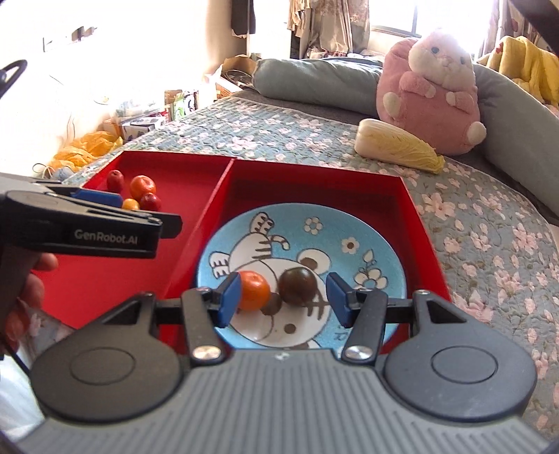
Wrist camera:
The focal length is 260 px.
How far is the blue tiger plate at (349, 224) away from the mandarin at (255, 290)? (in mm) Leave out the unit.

146

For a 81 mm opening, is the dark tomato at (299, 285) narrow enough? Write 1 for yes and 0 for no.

1

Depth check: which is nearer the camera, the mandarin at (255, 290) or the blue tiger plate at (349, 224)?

mandarin

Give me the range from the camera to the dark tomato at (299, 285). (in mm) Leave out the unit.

227

